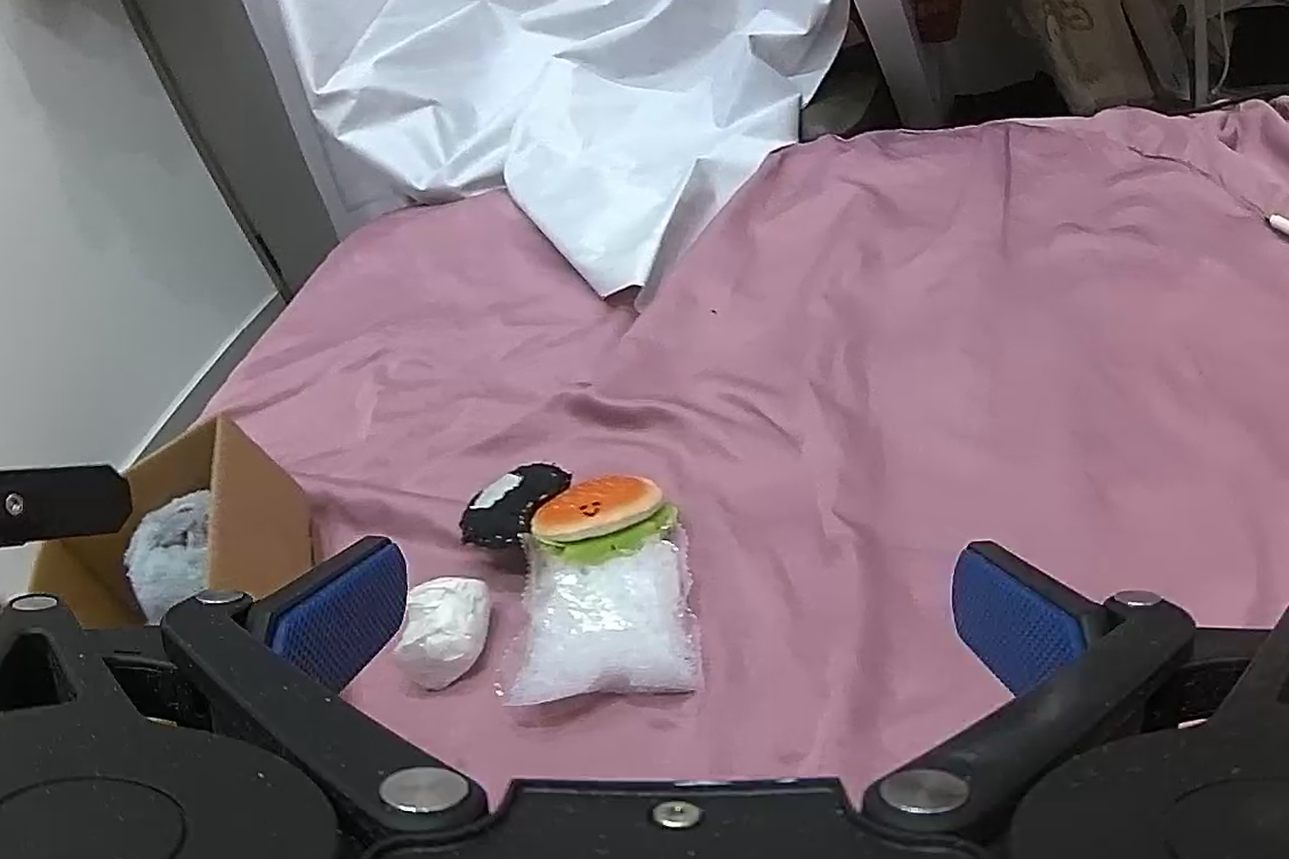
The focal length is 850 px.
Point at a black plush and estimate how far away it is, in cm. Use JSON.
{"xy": [508, 519], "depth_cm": 36.7}
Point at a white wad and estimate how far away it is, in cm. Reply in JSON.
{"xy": [445, 629], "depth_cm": 33.0}
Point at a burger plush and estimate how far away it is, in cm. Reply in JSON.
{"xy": [599, 515], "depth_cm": 34.4}
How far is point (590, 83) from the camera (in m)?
0.737
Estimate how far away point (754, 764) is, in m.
0.265
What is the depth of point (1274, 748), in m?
0.052
